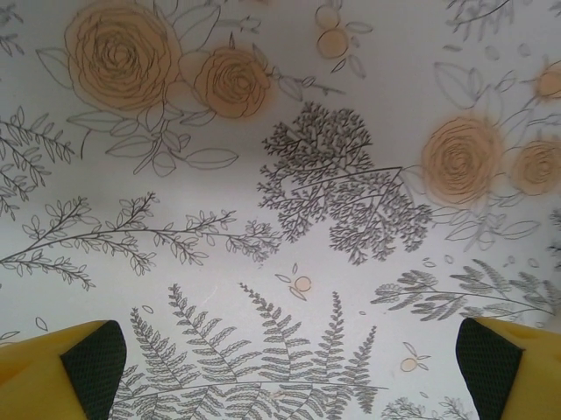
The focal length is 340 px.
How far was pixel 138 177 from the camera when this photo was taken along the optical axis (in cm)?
13.5

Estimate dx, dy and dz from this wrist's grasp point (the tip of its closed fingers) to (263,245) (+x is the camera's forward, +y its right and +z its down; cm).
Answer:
(5.5, -1.1, -1.9)

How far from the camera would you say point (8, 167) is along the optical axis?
0.417 ft

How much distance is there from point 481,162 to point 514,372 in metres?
0.110

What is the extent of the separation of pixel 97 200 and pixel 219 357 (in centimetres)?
8.7

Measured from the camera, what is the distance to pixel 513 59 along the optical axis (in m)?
0.149

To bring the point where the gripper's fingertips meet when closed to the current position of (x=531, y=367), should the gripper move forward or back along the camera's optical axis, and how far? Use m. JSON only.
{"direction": "back", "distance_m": 0.027}

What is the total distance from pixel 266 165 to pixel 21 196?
0.313 ft

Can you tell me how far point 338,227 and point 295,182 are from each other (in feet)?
0.092

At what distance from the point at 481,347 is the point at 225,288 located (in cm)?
10.0

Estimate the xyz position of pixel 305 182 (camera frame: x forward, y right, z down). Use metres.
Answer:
(0.146, 0.009, -0.012)

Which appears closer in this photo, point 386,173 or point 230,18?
point 230,18

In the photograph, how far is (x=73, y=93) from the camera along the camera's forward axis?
126 millimetres

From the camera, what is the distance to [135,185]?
0.444 feet

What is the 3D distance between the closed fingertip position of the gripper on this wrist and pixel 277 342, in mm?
71

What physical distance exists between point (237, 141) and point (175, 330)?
0.087m

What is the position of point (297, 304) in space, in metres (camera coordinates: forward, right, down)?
(0.157, 0.006, 0.043)

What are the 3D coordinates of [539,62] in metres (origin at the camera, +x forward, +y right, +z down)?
(0.151, 0.114, -0.066)

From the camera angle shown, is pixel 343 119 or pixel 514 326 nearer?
pixel 514 326

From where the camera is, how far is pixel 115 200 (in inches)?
5.33

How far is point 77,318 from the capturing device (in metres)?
0.143

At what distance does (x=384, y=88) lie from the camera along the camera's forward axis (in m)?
0.143

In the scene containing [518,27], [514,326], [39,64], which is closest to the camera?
[514,326]

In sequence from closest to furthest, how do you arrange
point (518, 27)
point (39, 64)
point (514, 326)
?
point (514, 326) → point (39, 64) → point (518, 27)

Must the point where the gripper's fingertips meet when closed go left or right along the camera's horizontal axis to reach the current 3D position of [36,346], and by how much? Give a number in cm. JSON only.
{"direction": "left", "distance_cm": 5.7}

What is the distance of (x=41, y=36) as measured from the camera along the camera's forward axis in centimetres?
12.1

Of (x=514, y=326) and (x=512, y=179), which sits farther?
(x=512, y=179)
